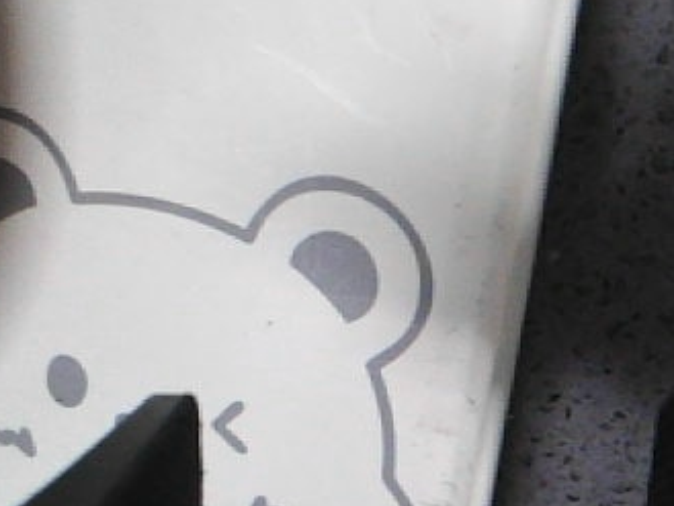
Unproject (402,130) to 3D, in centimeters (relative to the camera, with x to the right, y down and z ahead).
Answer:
(1.1, -2.1, 17.2)

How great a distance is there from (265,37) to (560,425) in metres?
0.085

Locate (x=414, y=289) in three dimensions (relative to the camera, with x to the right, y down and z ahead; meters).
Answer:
(0.014, 0.007, 0.178)

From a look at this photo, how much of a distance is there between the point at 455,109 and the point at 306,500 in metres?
0.080

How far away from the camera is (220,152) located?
0.186m

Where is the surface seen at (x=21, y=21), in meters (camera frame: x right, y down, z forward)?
(-0.058, -0.043, 0.195)

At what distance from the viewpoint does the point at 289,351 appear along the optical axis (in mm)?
189

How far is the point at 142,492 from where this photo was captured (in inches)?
3.85

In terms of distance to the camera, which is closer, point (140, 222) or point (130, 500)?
point (130, 500)

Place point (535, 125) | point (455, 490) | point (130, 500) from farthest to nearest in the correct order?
point (455, 490) → point (535, 125) → point (130, 500)

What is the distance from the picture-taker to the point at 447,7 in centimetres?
16.4

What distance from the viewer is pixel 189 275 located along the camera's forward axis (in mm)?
193

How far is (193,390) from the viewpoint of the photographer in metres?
0.198

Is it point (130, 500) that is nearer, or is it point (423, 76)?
point (130, 500)

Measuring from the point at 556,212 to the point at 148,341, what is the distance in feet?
0.271

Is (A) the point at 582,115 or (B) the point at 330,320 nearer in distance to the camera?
(A) the point at 582,115

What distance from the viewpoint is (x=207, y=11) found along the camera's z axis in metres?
0.180

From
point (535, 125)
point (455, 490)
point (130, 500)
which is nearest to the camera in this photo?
point (130, 500)

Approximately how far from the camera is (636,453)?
0.568ft

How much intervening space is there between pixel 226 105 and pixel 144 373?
0.056m

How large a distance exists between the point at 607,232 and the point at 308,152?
5.4 centimetres

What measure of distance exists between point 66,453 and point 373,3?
111mm

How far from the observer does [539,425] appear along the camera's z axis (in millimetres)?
178
